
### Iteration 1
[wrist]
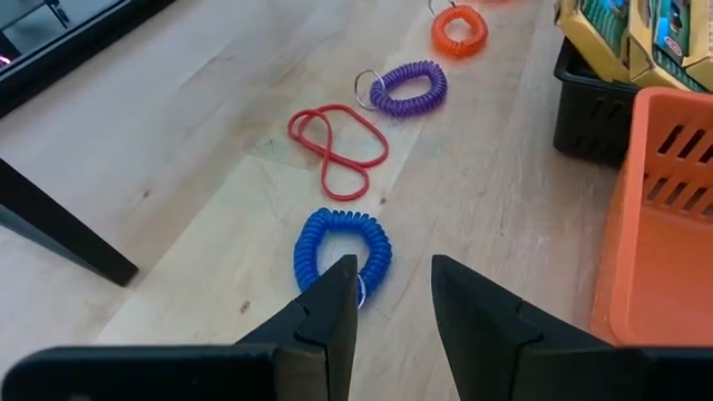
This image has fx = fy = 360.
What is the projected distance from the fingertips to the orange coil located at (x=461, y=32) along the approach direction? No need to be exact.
Around 211 mm forward.
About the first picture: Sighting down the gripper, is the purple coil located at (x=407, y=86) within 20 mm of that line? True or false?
false

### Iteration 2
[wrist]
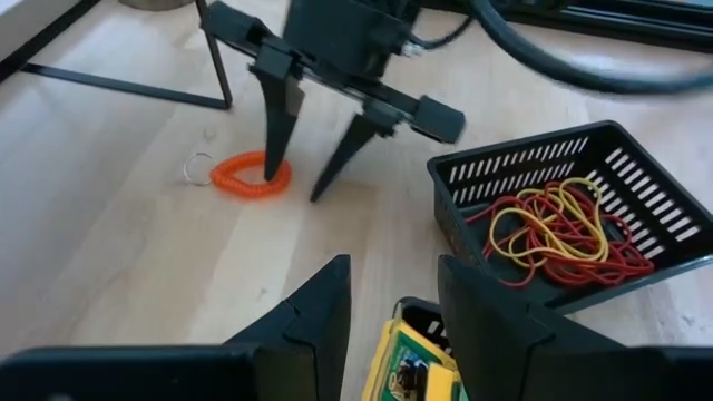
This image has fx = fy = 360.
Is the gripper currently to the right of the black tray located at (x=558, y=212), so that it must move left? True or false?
false
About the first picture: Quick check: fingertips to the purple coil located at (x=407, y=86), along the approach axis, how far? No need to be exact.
Estimated 162 mm.
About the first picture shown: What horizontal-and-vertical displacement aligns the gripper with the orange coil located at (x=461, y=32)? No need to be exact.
Move 69 mm to the right and 86 mm up to align with the orange coil located at (x=461, y=32).
